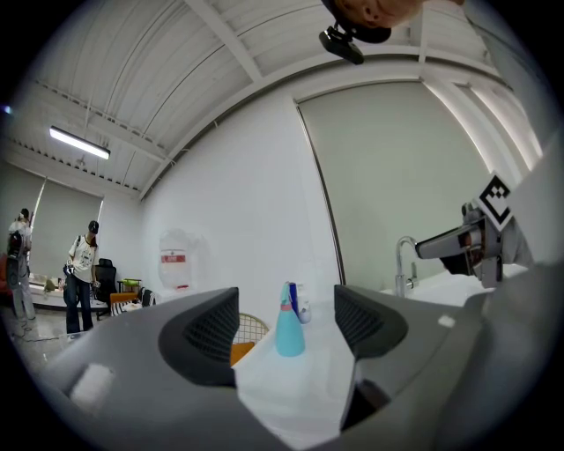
1. Is the spot at pixel column 264, row 107 farther from the camera than the spot at pixel column 382, row 124? Reply YES or NO.
YES
2. What is the depth value of the spot at pixel column 214, row 137, in cm? Use a full sentence.
In this image, the depth of the spot at pixel column 214, row 137 is roughly 131.4 cm.
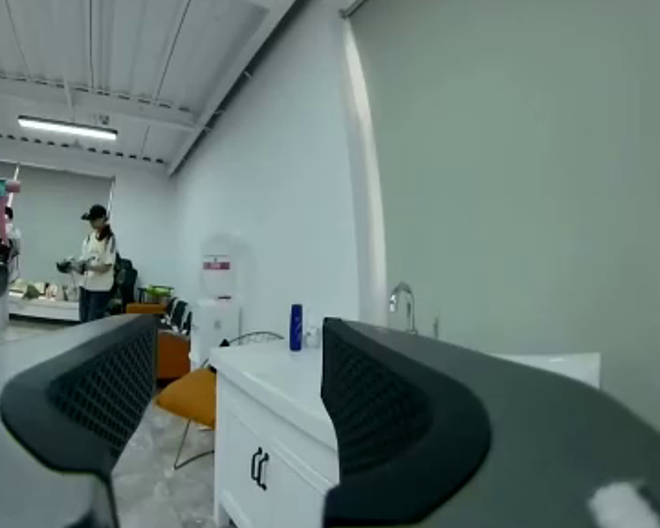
3. Is the spot at pixel column 209, row 149 farther from the camera than the spot at pixel column 66, row 52? Reply YES or NO.
YES
4. What is the depth value of the spot at pixel column 48, row 57, in cm? Use a full sentence.
In this image, the depth of the spot at pixel column 48, row 57 is roughly 112.3 cm.
